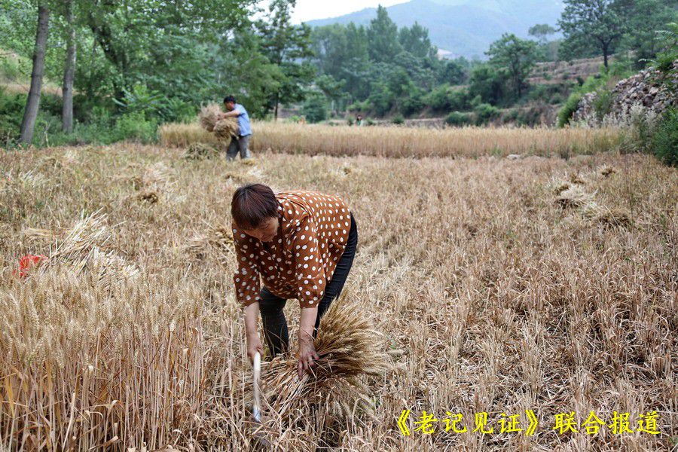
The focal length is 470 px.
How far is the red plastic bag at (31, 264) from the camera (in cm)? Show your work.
Endpoints: (15, 275), (42, 255)
True size: about 22.4 cm
Size in pixels = sqrt((42 - 15)^2 + (275 - 255)^2) = 34 px
Distance from the camera = focal length * true size / size in pixels = 470 * 22.4 / 34 = 309.6 cm
